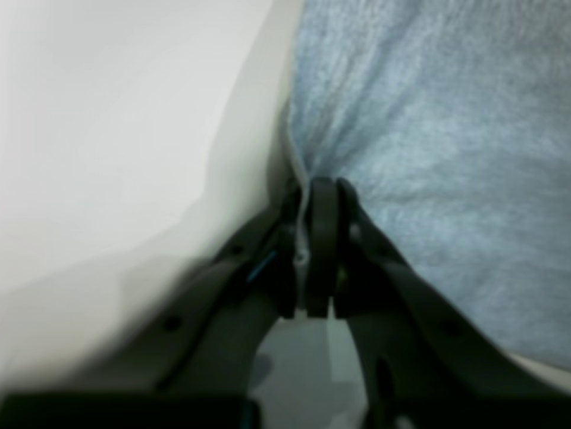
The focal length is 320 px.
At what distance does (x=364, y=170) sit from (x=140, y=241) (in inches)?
3.26

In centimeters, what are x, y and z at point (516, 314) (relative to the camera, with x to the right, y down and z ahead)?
(11.9, 5.2, 15.4)

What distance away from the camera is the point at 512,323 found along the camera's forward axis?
154 millimetres

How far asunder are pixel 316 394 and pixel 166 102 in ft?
0.42

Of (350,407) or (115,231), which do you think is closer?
(115,231)

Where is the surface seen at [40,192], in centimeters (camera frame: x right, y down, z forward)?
(-6.8, -0.6, 9.7)

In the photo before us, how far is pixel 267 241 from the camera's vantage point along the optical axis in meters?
0.09

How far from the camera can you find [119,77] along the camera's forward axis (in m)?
0.10

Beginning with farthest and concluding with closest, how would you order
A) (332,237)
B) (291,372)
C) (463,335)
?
(291,372), (332,237), (463,335)

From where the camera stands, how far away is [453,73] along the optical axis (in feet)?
0.43

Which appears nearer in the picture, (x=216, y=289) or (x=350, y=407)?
(x=216, y=289)

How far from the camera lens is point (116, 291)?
0.357 ft

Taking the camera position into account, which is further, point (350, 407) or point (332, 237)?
point (350, 407)

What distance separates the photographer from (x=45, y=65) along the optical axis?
92 mm

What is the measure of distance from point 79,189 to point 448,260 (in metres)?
0.14

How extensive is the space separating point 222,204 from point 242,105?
0.04 m

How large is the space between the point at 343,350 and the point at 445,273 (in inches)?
2.27

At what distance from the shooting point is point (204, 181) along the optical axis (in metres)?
0.11

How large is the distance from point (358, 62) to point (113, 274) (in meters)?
0.11

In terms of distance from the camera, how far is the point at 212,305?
0.223ft

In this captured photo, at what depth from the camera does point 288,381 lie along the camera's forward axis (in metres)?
0.13

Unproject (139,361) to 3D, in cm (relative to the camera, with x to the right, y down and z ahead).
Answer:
(-2.4, 2.5, 5.6)

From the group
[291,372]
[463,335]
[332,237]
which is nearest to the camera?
[463,335]
